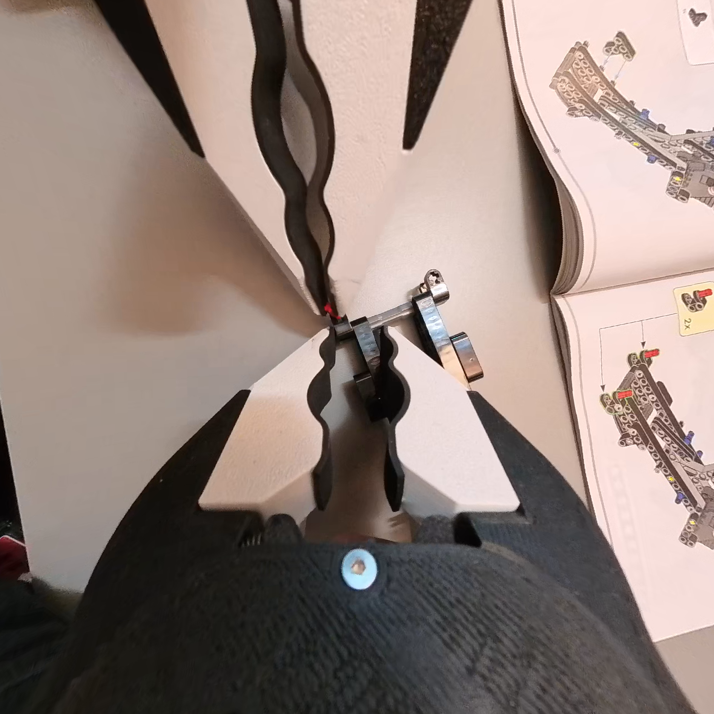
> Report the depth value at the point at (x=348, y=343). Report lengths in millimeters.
Approximately 159 mm.
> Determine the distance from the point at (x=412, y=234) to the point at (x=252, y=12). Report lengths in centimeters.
Just about 10.8 cm.
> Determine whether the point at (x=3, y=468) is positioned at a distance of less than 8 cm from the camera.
no
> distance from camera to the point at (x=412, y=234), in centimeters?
16.2 cm or so.
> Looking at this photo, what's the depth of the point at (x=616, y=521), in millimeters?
The camera is 164 mm from the point at (x=616, y=521).
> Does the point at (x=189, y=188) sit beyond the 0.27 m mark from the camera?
no
